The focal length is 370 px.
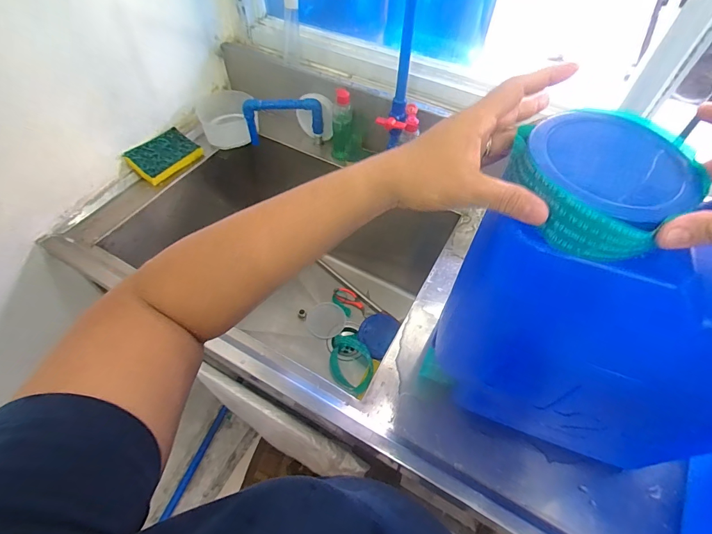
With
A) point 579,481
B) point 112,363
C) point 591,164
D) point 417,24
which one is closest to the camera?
point 112,363

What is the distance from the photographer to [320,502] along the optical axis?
255mm

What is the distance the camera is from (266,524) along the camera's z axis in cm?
23.0

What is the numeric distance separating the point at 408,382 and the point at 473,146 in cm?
42.0

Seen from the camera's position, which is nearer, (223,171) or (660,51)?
(660,51)

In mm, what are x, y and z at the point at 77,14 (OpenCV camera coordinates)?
(-479, -434, 639)

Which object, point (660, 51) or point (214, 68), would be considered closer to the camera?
point (660, 51)

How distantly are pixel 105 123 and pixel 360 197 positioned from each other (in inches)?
31.03

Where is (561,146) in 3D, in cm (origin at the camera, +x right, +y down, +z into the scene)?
(15.3, -8.9, 27.6)

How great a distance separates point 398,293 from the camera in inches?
44.32

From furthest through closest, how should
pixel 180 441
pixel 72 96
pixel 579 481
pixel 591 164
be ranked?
pixel 180 441
pixel 72 96
pixel 579 481
pixel 591 164

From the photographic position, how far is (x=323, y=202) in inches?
11.51

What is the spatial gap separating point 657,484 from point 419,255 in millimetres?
843

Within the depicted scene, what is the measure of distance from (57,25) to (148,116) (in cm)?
27.3

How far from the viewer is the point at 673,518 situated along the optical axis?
0.487m

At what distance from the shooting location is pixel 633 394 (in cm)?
35.1

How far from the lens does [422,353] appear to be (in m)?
0.613

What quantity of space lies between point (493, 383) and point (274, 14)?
3.242 ft

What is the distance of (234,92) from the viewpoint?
103.0cm

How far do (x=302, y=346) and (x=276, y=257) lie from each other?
29.50 inches

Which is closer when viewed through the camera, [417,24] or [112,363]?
[112,363]

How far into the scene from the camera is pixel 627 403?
359 millimetres

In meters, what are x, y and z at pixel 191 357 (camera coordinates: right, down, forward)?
(-0.122, 0.067, 0.276)
